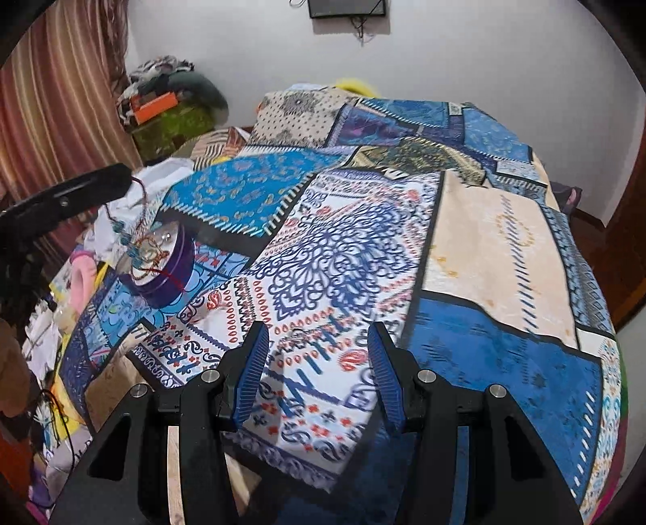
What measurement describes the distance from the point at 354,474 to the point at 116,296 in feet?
1.05

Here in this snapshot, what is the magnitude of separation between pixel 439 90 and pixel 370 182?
4.120ft

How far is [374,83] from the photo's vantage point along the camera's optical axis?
42.90 inches

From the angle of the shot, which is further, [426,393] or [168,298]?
[168,298]

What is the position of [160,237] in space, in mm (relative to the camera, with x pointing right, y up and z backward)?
(-185, 36, -258)

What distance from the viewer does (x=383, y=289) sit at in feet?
0.54

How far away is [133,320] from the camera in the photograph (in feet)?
0.67

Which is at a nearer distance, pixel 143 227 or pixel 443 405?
pixel 443 405

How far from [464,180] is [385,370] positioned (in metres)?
0.31

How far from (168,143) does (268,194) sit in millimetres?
1446

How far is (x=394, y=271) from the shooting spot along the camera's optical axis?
17.5 centimetres

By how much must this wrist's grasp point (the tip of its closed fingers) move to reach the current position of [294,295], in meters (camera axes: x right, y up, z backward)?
(-0.015, 0.017, -0.039)

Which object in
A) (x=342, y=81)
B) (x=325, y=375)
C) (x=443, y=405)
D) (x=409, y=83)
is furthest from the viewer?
(x=342, y=81)

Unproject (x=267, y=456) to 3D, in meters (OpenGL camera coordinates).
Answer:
(-0.021, -0.084, -0.086)

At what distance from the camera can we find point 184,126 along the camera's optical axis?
4.165 ft

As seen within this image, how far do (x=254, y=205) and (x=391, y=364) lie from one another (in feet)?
0.89

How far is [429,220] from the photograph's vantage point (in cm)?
20.8

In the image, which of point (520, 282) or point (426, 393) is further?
point (520, 282)

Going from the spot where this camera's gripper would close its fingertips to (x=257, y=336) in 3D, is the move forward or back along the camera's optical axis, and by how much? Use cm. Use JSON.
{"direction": "back", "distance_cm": 2.8}

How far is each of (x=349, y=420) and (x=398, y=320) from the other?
0.07 m

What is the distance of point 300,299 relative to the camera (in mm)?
166

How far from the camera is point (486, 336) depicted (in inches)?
4.85

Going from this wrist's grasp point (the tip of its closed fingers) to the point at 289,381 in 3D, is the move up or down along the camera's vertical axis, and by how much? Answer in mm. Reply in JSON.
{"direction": "down", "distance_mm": 25}

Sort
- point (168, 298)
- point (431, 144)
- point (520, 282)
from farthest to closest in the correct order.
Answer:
point (431, 144), point (168, 298), point (520, 282)

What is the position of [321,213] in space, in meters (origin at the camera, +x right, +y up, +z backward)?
(0.007, 0.061, -0.281)

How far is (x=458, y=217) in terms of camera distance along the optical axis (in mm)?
215

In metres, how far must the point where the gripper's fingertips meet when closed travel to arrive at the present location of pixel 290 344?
0.02
